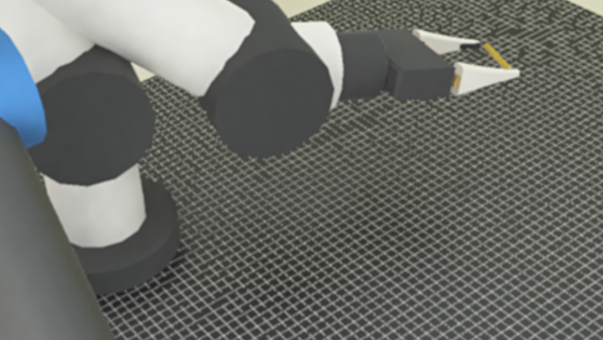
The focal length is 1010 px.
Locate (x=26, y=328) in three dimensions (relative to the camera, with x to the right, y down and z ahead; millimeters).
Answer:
(-128, 74, 465)

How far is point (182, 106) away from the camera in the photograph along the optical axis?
1.142 m

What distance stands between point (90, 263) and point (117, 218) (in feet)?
0.153

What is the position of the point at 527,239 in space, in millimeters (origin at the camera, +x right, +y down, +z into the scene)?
(208, 64, 951)

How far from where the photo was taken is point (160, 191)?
38.10 inches

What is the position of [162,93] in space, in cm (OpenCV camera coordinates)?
(-16.0, -8.9, 116.6)

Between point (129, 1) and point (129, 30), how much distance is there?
2.4cm

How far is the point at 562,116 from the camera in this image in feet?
3.611

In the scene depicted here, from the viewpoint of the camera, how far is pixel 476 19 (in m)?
1.268

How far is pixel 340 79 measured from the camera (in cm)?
90.4

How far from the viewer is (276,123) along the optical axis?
880 millimetres

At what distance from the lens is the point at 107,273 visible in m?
0.889

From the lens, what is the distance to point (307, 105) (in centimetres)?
88.2

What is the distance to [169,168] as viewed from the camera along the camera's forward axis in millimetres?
1054
